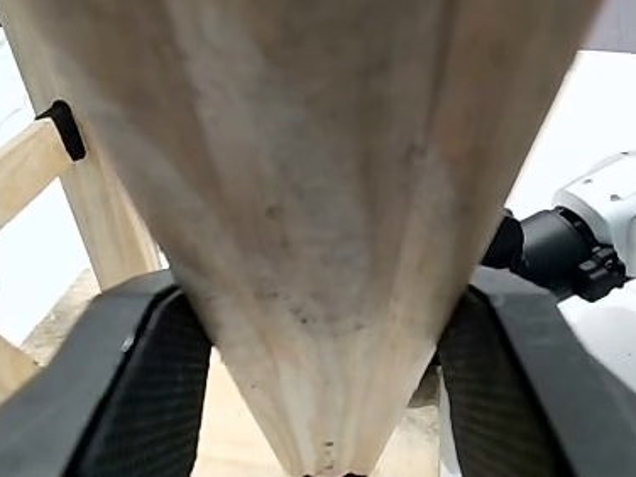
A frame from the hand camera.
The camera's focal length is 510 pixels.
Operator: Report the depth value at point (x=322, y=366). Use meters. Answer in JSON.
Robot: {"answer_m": 0.086}
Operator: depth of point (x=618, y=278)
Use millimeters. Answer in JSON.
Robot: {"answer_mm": 257}
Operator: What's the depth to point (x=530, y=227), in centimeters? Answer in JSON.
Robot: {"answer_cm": 26.8}
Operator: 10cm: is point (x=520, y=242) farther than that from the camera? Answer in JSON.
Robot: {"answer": true}
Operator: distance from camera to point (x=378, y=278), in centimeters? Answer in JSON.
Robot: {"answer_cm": 6.7}
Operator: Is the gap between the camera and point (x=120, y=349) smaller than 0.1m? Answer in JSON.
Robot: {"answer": true}
